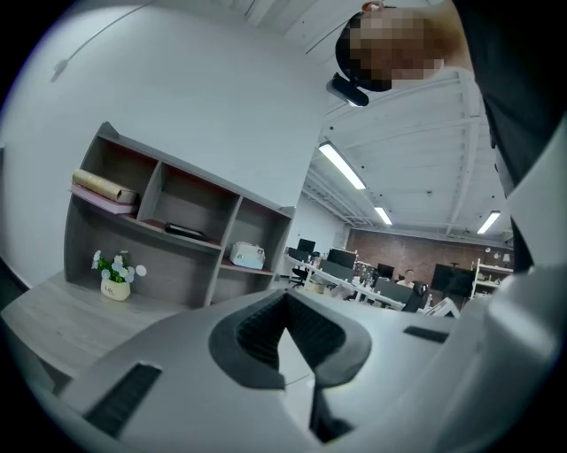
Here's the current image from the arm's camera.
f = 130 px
* **distance from camera to the point at 345,263:** 2.3 metres
* **the point at 285,260 camera depth:** 3.6 metres
* **measured depth of the point at 284,280:** 3.6 metres
* **the point at 225,215 distance to camera:** 0.6 metres
* **camera range to the point at 258,124:** 0.6 metres
